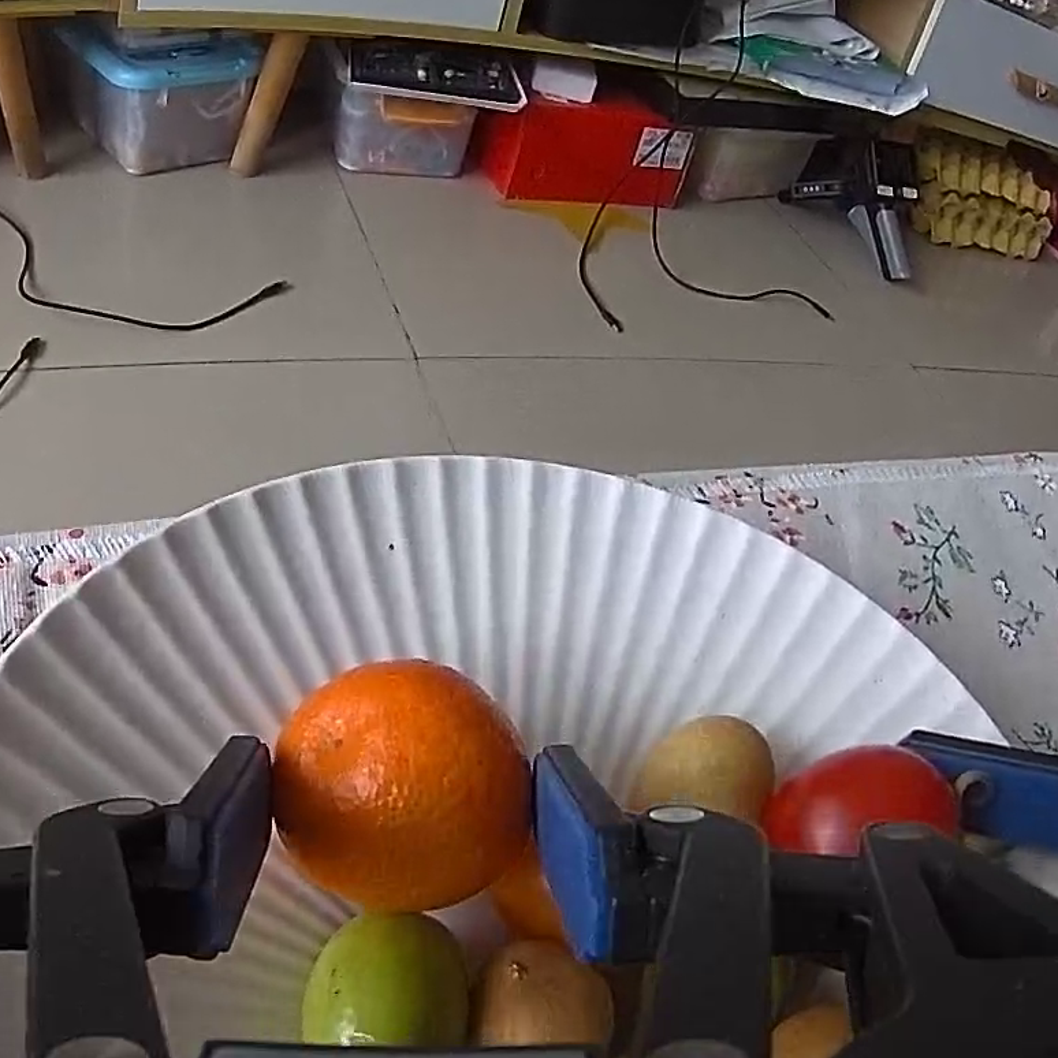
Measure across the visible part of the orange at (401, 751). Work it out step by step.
Actual size ≈ 3.8 cm
Opposite edges: (401, 660), (401, 911)
Size in the image = 911 - 660 = 251 px
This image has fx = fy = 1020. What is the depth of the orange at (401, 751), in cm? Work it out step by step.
Distance from the camera = focal length × actual size / size in the image = 1020 × 3.8 / 251 = 15.4 cm
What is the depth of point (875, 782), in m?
0.156
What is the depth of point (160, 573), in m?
0.177
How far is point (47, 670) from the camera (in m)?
0.159
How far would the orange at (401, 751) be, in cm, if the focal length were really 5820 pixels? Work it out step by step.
Distance from the camera = focal length × actual size / size in the image = 5820 × 3.8 / 251 = 88.1 cm
